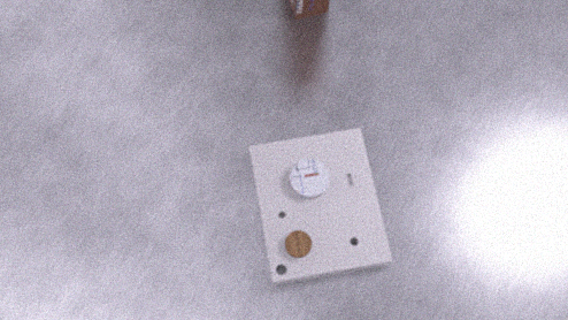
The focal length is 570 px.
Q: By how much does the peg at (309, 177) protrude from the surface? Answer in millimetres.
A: 11
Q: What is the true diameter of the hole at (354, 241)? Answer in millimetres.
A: 11
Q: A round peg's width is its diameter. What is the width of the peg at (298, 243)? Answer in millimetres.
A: 33
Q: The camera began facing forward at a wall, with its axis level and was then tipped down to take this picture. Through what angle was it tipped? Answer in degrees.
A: 68
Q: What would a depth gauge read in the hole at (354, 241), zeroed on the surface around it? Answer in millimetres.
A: 13
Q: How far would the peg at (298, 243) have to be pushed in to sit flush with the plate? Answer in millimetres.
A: 8
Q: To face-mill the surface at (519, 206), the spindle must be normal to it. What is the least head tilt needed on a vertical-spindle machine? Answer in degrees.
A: 0
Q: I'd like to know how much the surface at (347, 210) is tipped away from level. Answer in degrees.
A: 0
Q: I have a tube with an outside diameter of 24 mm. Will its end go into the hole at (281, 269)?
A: No.
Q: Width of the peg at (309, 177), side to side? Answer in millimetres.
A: 49
